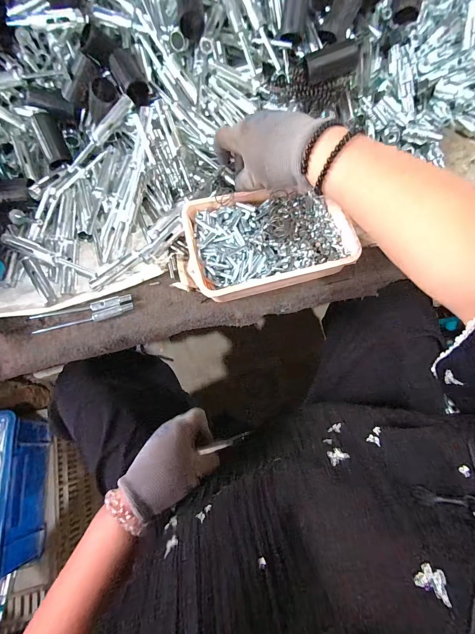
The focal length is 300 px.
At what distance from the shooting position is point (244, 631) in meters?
0.19

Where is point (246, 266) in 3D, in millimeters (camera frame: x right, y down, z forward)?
(11, -62, 366)

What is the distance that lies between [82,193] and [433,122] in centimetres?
51.2

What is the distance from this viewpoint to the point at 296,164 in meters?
0.29

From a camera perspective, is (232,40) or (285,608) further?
(232,40)

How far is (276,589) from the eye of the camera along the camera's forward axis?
20.9 cm

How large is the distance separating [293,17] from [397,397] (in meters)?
0.54

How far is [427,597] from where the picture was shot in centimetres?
17.5

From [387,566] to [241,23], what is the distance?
1.967 feet

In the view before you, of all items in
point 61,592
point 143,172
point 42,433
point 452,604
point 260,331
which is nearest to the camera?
point 452,604

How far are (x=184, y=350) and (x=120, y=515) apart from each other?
0.65 m

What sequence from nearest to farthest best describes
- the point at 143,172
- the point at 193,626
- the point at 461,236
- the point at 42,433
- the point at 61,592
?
1. the point at 193,626
2. the point at 461,236
3. the point at 61,592
4. the point at 143,172
5. the point at 42,433

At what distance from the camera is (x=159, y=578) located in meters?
0.25

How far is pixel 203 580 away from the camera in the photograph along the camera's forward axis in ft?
0.72

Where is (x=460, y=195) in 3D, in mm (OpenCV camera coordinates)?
(192, -104, 257)

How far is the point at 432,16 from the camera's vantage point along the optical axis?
418mm

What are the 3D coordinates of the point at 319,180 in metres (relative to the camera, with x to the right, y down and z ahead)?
(0.078, -0.129, 0.284)

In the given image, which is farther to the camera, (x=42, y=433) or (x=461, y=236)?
(x=42, y=433)

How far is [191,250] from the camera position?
365mm

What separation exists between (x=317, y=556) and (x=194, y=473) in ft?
0.53

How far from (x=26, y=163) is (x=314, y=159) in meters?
0.41

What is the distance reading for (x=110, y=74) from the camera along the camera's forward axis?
1.378 ft

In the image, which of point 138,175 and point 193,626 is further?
point 138,175
